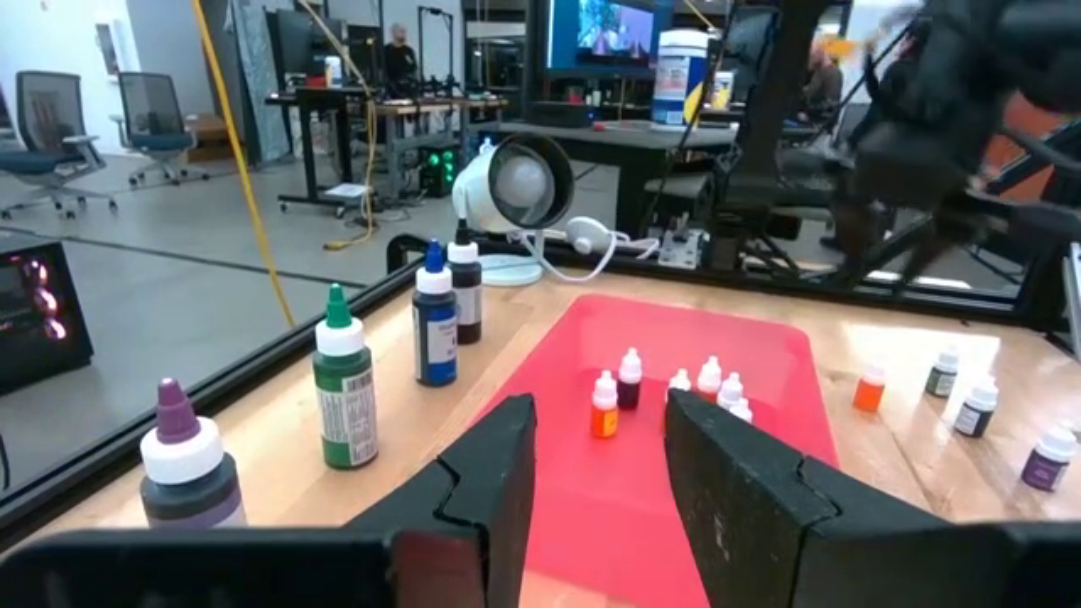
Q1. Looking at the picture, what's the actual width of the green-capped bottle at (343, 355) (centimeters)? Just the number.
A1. 3.2

